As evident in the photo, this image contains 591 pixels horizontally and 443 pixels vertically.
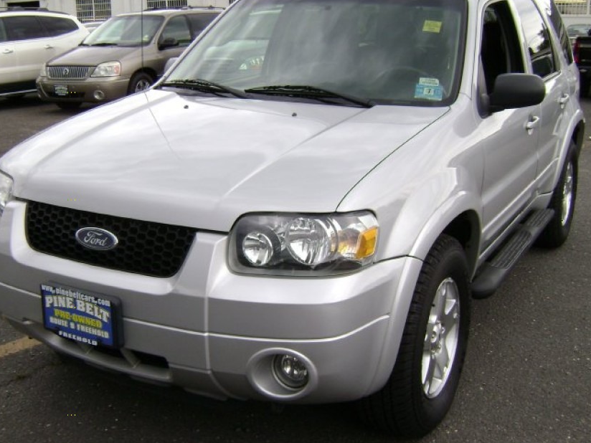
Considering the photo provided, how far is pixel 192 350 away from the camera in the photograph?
2448 mm

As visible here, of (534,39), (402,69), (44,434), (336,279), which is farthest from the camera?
(534,39)

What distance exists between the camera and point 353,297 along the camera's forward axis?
7.79 feet

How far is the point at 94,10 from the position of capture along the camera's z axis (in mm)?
38034

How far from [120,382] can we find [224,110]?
1.33 meters

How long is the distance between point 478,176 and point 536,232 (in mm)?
1258

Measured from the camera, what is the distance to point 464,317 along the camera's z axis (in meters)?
3.20

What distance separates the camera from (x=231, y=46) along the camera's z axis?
13.3ft

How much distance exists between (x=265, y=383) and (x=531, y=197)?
2.63 m

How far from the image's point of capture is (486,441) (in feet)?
9.80

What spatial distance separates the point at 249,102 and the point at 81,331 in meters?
1.42

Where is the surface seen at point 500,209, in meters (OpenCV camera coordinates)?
(1.05, -0.06, 3.75)

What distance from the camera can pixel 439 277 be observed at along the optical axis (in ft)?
9.17

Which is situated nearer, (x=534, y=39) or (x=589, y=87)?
(x=534, y=39)

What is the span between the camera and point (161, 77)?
417 cm

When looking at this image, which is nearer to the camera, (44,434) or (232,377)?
(232,377)

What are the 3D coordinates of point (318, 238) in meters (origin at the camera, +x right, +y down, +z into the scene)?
(0.08, 0.06, 2.43)

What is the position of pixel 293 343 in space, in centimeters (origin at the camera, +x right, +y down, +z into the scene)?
(-1, 39, 235)

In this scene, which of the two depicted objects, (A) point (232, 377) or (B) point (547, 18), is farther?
(B) point (547, 18)

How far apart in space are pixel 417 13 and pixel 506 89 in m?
0.65

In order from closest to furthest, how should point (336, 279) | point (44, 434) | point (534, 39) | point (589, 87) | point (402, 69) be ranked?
point (336, 279), point (44, 434), point (402, 69), point (534, 39), point (589, 87)

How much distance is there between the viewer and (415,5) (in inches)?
148

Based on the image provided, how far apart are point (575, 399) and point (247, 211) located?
73.9 inches
